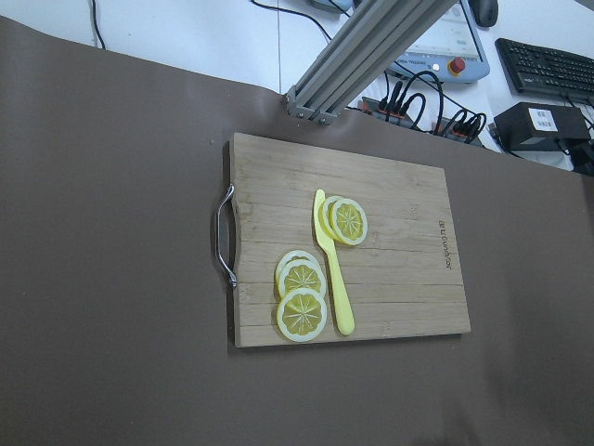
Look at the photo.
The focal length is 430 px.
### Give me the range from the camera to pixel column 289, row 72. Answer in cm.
72.3 centimetres

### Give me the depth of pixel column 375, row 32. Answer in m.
0.424 metres

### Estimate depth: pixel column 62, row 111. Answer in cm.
43.3 centimetres

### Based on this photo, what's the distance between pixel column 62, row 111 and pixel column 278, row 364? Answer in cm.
34.1 centimetres

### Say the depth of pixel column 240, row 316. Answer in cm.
44.0 centimetres

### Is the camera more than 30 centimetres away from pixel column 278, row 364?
yes

